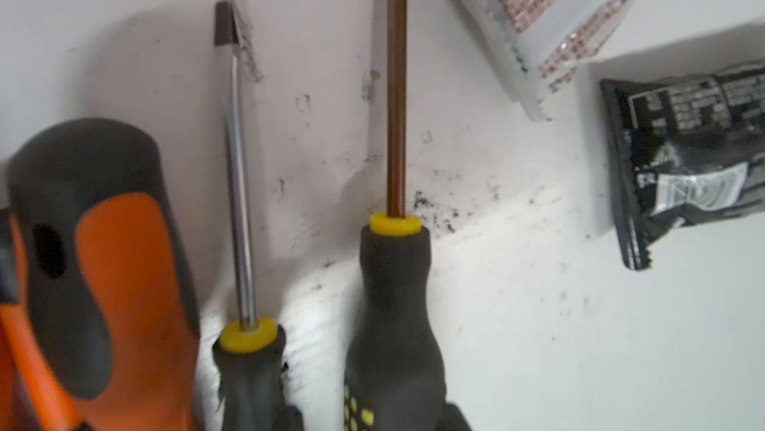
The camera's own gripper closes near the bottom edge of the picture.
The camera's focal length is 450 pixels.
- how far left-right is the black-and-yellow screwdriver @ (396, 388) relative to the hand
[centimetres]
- right: 0.7 centimeters
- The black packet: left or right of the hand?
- right
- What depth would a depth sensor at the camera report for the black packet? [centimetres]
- roughly 12.7 centimeters
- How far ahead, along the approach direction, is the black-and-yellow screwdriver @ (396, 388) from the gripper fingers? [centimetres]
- roughly 1.2 centimeters
